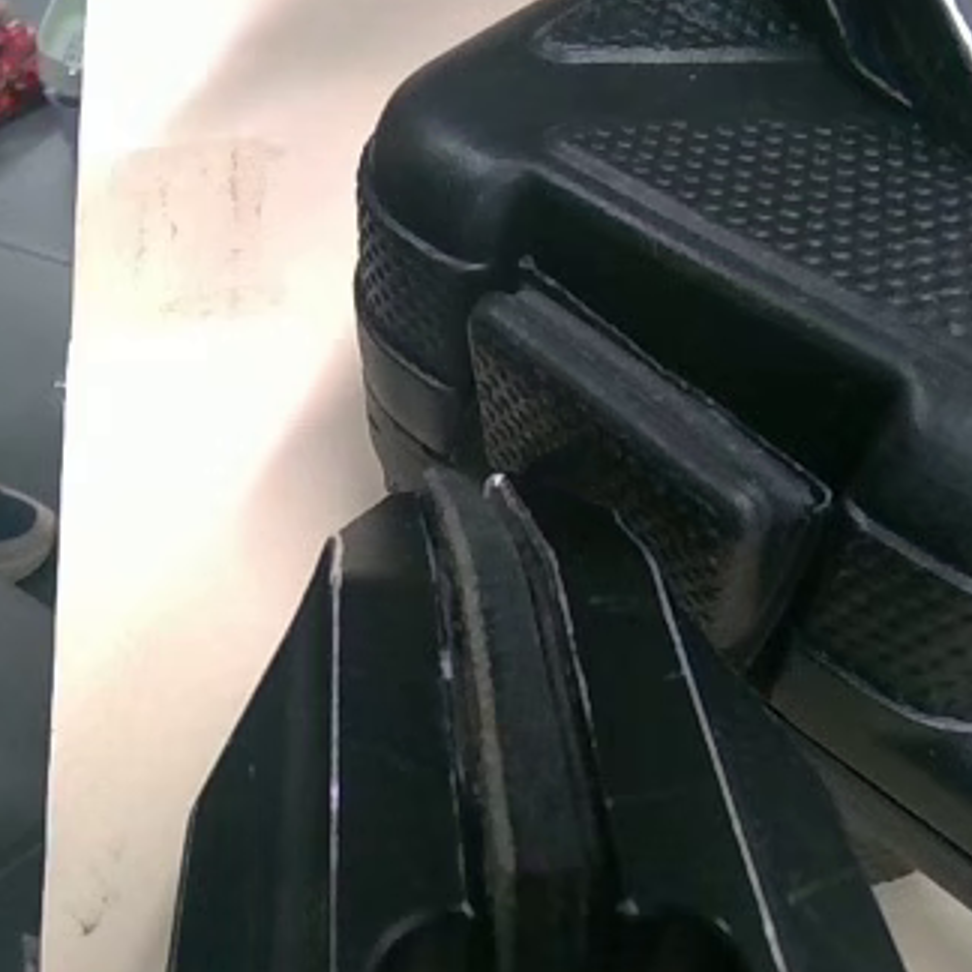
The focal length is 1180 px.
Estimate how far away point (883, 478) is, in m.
0.07
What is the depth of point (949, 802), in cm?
7.7
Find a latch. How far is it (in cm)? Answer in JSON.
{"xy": [640, 457], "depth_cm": 8.4}
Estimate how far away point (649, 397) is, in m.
0.09
